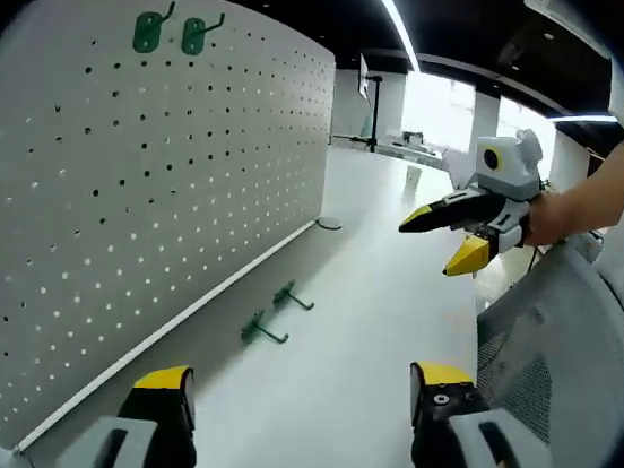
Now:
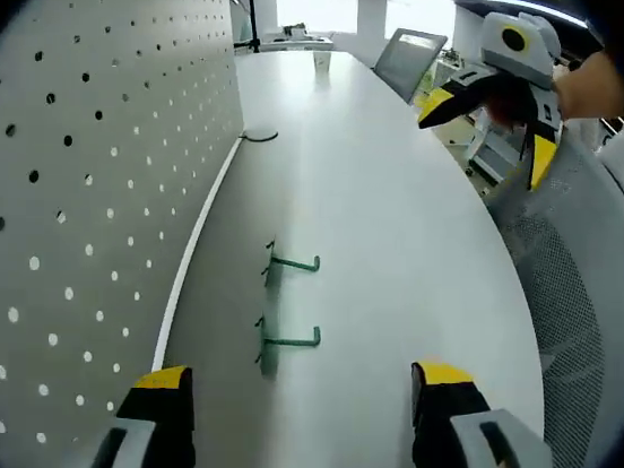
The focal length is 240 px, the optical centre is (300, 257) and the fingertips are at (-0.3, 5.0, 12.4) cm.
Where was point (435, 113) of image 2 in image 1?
[413, 223]
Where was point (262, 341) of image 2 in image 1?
[253, 324]
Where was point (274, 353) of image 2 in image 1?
[255, 333]
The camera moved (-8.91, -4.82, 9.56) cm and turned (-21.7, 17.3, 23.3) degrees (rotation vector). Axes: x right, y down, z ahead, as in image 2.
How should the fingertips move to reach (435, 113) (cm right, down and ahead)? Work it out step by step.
Match in image 1: (413, 223)
Lens distortion: too large to triangulate
Depth by eye ≈ 14.7 cm
Right of the camera ≈ 11.1 cm
Down from the camera ≈ -11.8 cm
Offset = (right, down, depth) − fingertips = (11.1, -11.8, 14.7) − (-0.3, 5.0, 12.4) = (11.4, -16.8, 2.3) cm
Between the fingers? no
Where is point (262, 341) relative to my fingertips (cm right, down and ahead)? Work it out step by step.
Match in image 1: (253, 324)
Lens distortion: small
Without the rotation = (253, 324) rotated by (21.7, -17.3, -23.3) degrees = (191, 264)
Parallax in y = 264 − 341 = -77 px
Pixels from centre = 264 − 257 = 7 px
Depth = (focal length × move down − pixels from centre × move ahead) ÷ parallax = (240 × (-4.82) − 7 × 9.56) ÷ (-77) = (-1156.8 − 66.92) ÷ (-77) = -1223.72 ÷ (-77) = 15.9 cm
Right of the camera ≈ -2.6 cm
Down from the camera ≈ 6.0 cm
Offset = (right, down, depth) − fingertips = (-2.6, 6.0, 15.9) − (-0.3, 5.0, 12.4) = (-2.3, 1.0, 3.5) cm
Between the fingers? no
